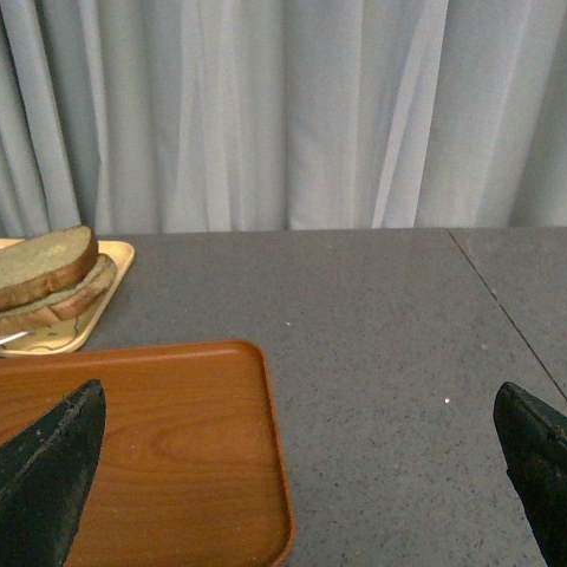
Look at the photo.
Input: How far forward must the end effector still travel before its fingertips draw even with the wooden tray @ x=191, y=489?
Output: About 14.7 centimeters.
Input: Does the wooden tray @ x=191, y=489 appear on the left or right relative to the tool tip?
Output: Left.
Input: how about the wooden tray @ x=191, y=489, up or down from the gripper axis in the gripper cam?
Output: Down.
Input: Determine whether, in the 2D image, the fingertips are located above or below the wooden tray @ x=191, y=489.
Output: Above.
